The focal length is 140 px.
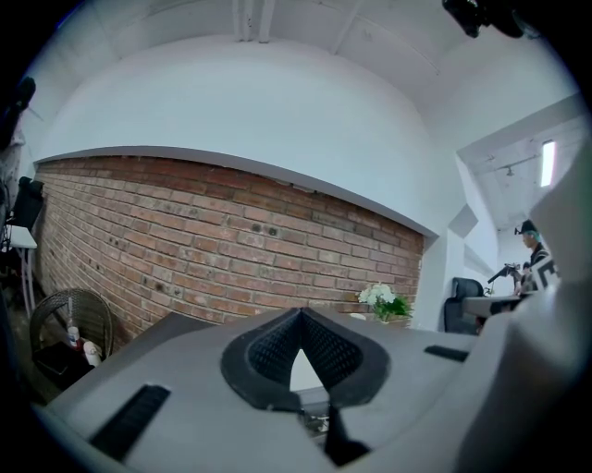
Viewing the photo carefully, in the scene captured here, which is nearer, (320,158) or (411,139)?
(320,158)

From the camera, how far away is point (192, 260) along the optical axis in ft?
1.636

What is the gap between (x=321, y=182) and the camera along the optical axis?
1.739 feet

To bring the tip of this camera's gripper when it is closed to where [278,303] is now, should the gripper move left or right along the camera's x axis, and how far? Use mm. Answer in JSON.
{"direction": "left", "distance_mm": 90}

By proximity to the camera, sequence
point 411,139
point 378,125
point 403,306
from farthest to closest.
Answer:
point 411,139, point 378,125, point 403,306

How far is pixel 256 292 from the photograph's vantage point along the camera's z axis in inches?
21.68

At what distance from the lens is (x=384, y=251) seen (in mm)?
731

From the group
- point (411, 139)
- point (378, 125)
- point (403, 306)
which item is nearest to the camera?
point (403, 306)

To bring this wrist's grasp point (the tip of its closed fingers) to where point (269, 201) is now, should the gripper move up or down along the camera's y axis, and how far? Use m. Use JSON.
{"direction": "up", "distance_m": 0.208}

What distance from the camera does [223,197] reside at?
0.553m

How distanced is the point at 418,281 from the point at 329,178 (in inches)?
38.18

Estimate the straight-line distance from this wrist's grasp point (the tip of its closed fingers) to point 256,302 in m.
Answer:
0.523

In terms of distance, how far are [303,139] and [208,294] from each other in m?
0.762

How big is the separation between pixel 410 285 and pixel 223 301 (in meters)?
1.108

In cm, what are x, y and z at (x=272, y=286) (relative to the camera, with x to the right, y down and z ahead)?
(-10.9, 21.4, 56.9)

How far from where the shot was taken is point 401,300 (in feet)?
1.587

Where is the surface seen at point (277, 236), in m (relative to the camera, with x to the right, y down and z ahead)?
(-0.090, 0.001, 0.595)

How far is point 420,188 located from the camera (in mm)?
685

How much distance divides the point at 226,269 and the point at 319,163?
1.882ft

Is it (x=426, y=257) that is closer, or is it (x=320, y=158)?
(x=320, y=158)

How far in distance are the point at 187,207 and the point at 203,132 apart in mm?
322

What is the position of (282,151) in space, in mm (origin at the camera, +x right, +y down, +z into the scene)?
(-59, -327, 486)

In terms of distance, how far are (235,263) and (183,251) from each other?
23.5 cm

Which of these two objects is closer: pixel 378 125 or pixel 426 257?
pixel 378 125

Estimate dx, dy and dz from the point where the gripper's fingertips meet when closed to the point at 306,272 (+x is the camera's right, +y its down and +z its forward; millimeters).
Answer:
(31, 109, 500)

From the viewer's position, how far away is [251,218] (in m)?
0.575

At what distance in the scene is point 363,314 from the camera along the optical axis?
0.660 m
